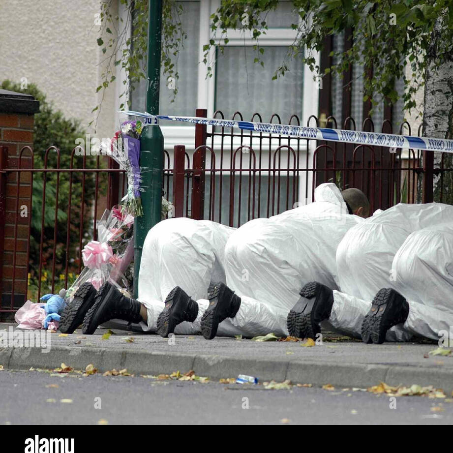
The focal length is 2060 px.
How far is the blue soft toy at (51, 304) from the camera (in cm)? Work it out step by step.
Edges: (40, 301), (65, 301)
Actual size ≈ 20.0 cm
Apparent size = 65 - 40 = 25 px
Depth = focal length · actual size / apparent size = 2060 · 20.0 / 25 = 1648.0 cm
